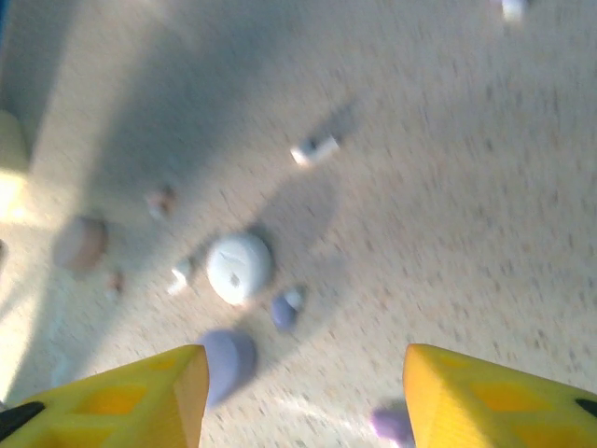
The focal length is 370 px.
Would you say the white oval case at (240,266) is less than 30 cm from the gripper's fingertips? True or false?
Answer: True
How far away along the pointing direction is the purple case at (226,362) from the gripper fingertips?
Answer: About 105 mm along the axis.
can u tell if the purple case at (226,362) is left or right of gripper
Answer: I'm going with left.
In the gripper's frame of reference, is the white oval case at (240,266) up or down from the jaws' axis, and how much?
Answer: Shift 60 mm down.
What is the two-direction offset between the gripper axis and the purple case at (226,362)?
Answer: The gripper should go 50 mm left and 111 mm down.
